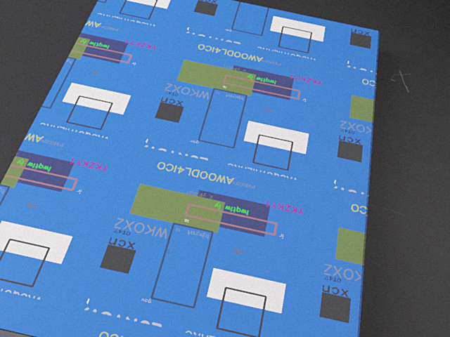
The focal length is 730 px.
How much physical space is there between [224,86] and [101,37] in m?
0.074

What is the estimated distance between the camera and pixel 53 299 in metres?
0.290

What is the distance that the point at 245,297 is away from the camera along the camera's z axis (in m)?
0.301

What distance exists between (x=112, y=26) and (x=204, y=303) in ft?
0.602

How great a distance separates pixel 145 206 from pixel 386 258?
11.4 cm

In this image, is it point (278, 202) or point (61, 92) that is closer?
point (278, 202)

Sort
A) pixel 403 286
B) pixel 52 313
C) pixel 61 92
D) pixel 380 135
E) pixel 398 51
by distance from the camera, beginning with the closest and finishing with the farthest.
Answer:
pixel 52 313 < pixel 403 286 < pixel 61 92 < pixel 380 135 < pixel 398 51

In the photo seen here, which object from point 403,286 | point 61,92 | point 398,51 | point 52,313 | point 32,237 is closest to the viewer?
point 52,313

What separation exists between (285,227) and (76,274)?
94 millimetres

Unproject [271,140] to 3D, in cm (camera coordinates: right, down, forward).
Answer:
(2.3, -1.4, 36.4)

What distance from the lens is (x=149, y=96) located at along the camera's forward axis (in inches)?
14.75

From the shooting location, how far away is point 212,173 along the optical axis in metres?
0.344

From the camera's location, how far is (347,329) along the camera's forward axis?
29.7 centimetres

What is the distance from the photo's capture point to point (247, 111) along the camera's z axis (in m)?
0.376

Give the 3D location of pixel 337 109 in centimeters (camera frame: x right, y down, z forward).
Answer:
(5.9, -3.1, 38.5)

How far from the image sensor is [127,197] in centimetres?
32.9

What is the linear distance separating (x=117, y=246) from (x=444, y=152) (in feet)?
0.613

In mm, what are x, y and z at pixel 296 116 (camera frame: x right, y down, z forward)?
(37, -27, 378)

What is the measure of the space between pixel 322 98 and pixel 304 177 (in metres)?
0.059

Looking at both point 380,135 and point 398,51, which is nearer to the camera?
point 380,135

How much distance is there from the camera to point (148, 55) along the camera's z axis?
396 millimetres

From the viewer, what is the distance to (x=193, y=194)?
0.334 meters

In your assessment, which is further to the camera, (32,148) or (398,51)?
(398,51)
